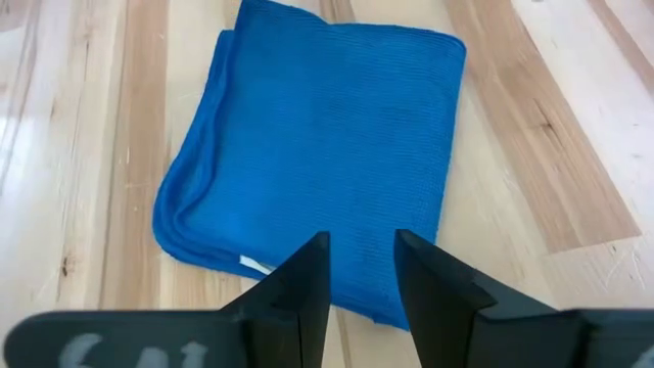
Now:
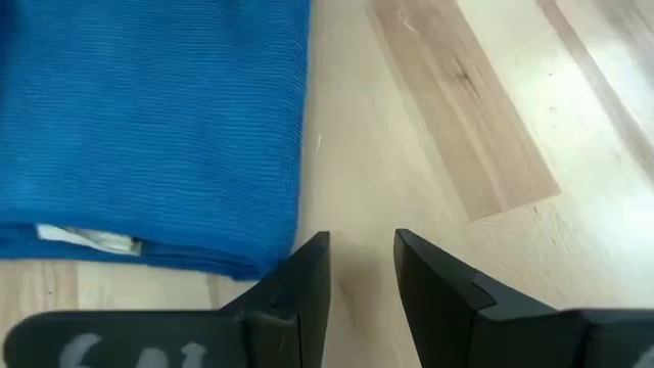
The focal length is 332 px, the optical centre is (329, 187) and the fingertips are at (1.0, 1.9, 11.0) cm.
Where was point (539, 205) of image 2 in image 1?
[617, 244]
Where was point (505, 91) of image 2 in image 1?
[588, 140]
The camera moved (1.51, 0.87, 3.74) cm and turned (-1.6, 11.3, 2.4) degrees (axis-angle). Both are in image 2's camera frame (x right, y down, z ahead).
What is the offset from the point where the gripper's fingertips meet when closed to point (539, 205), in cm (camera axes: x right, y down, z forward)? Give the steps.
Same point in image 1: (617, 244)
Lens distortion: small, but the parallax is too slight for a reliable depth
Depth ≈ 12.1 cm
Right of the camera = (x − centre x) × depth / focal length = (539 − 329) × 12.1 / 332 = 7.7 cm
Down from the camera = (y − centre y) × depth / focal length = (205 − 187) × 12.1 / 332 = 0.7 cm
Offset = (right, down, depth) − fingertips = (7.7, 0.7, 12.1) − (1.0, 1.9, 11.0) = (6.7, -1.2, 1.1) cm
If I closed now, would that point be between the fingertips? no
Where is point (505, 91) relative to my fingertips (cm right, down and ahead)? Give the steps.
Same point in image 1: (588, 140)
Lens distortion: small
Corrected for the turn = (588, 140) rotated by (1.6, -11.3, -2.4) degrees = (495, 128)
Disparity in y = 128 − 91 = 37 px
Pixels from centre = 128 − 187 = -59 px
Depth = (focal length × move down − pixels from centre × move ahead) / disparity = (332 × 0.87 − (-59) × 3.74) / 37 = (288.84 − (-220.66)) / 37 = 509.5 / 37 = 13.8 cm
Right of the camera = (x − centre x) × depth / focal length = (505 − 329) × 13.8 / 332 = 7.3 cm
Down from the camera = (y − centre y) × depth / focal length = (91 − 187) × 13.8 / 332 = -4.0 cm
Offset = (right, down, depth) − fingertips = (7.3, -4.0, 13.8) − (1.0, 1.9, 11.0) = (6.3, -5.9, 2.8) cm
If I closed now, would that point be between the fingertips? no
